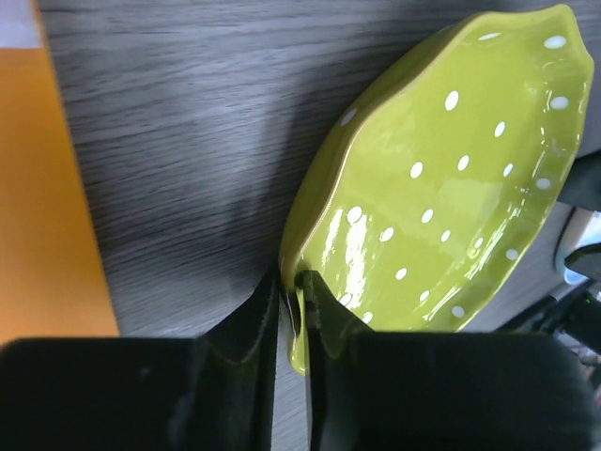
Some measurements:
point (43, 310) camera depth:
100 millimetres
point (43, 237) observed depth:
89 millimetres
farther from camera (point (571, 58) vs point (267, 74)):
point (571, 58)
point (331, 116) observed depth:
129 millimetres
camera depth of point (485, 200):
213 millimetres
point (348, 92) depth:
128 millimetres
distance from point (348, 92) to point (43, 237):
101 millimetres
